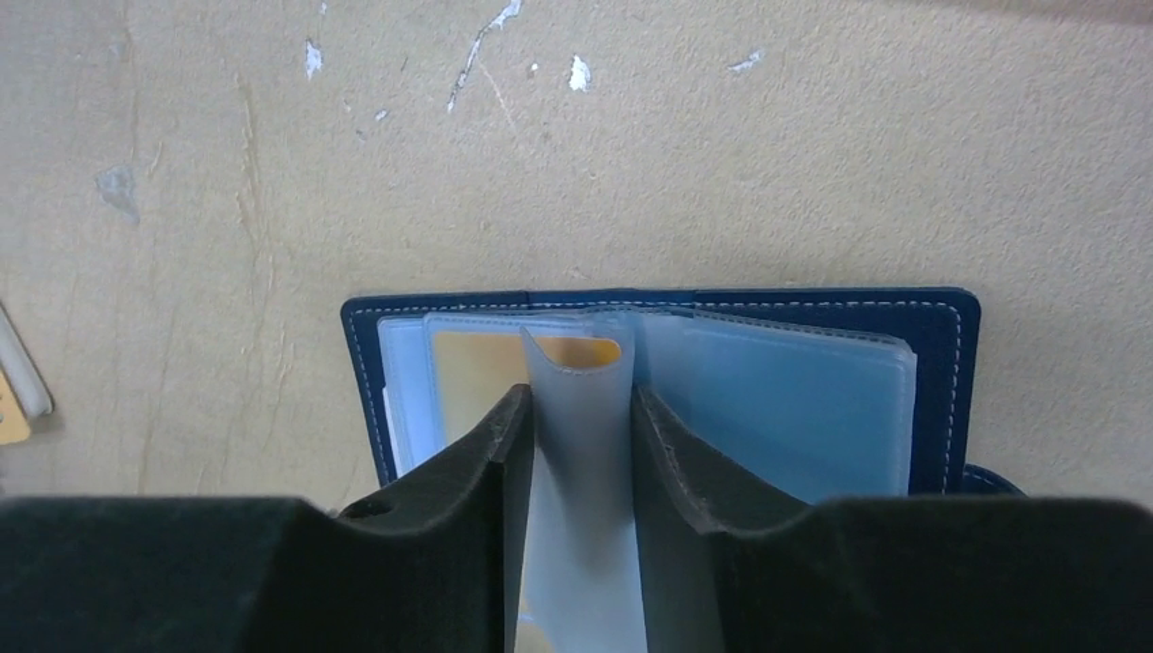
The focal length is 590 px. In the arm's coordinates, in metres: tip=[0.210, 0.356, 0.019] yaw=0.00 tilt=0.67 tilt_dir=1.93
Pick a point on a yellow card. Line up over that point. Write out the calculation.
Yellow card: pixel (482, 366)
Spot straight below the gripper: (581, 396)
Gap right in the picture ≈ -0.029 m
Gap up in the picture ≈ 0.004 m
Picture right, in the arm's axes = (cos(yaw), sin(yaw)) = (cos(0.00), sin(0.00)) = (1.000, 0.000)
Picture up, in the arm's axes = (-sin(yaw), cos(yaw)) = (0.000, 1.000)
Move = gap right × picture right + gap up × picture up = -0.029 × (1.000, 0.000) + 0.004 × (0.000, 1.000) = (-0.029, 0.004) m
Goal = tip + move = (0.210, 0.356) + (-0.029, 0.004) = (0.181, 0.360) m
Distance to move = √((-0.029)² + 0.004²) = 0.029 m
Lined up to begin with (within 0.02 m)? 0.029 ≥ 0.02, so no
